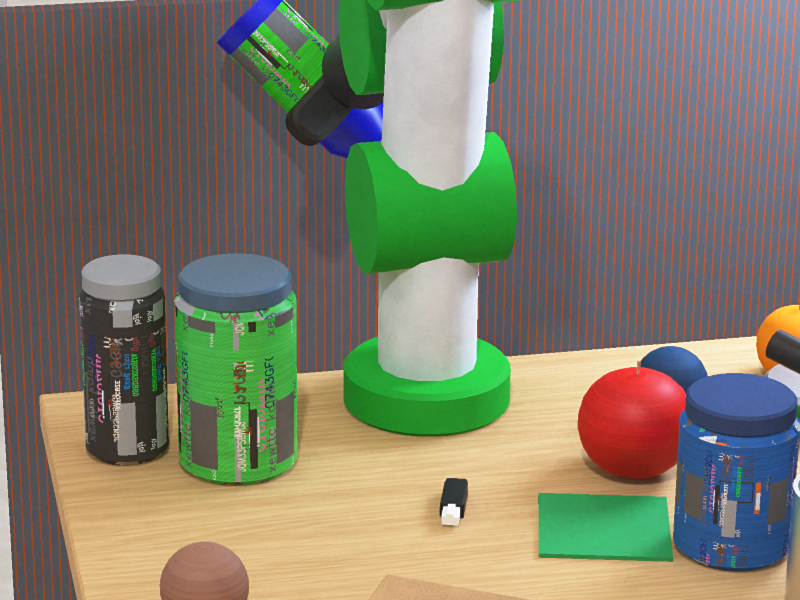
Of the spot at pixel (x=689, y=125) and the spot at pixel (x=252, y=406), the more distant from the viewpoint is the spot at pixel (x=689, y=125).
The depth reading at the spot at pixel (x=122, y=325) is 178 cm.
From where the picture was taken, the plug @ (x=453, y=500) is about 176 cm away.
